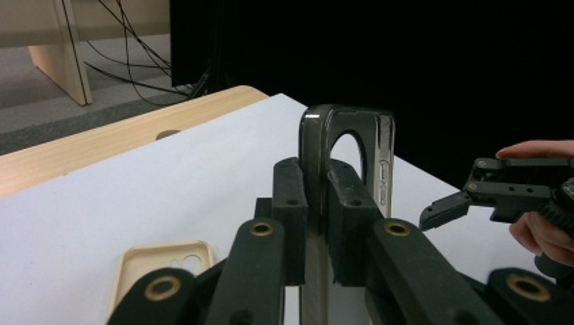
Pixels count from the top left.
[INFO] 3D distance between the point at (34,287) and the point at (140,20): 1555 mm
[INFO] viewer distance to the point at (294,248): 78 mm
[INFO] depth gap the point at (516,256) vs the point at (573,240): 177 mm
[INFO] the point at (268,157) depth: 428 mm
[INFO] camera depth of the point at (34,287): 234 mm
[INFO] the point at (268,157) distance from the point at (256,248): 367 mm
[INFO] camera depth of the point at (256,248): 62 mm
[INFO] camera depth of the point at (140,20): 1456 mm
